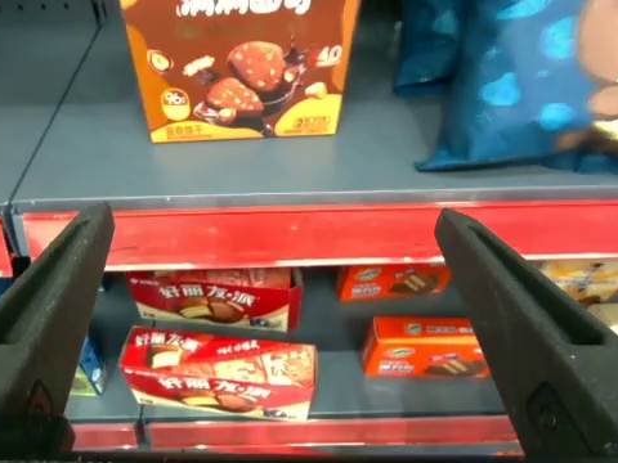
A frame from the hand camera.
[request] How far does the blue bag @ (556, 88) lie from the point of view of this shot?
[reply] approximately 22.9 cm
[request] Need the brown snack box @ (200, 371)'s length.
[reply] approximately 23.2 cm
[request] What's the 3D distance the brown snack box @ (200, 371) to the orange box @ (417, 346)?
[reply] approximately 27.5 cm
